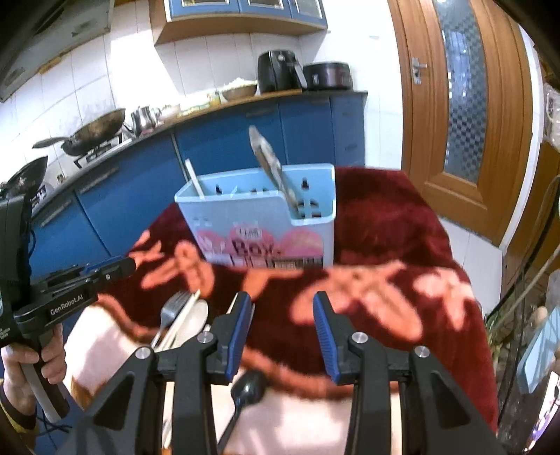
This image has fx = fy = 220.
more distant: pixel (213, 371) or pixel (316, 186): pixel (316, 186)
pixel (161, 312) range from camera: 225 mm
range to pixel (273, 145): 875 mm
depth diff pixel (233, 169) - pixel (349, 413): 677 mm
pixel (145, 275) camera depth: 297 mm
pixel (233, 169) / pixel (145, 275) distance: 612 mm
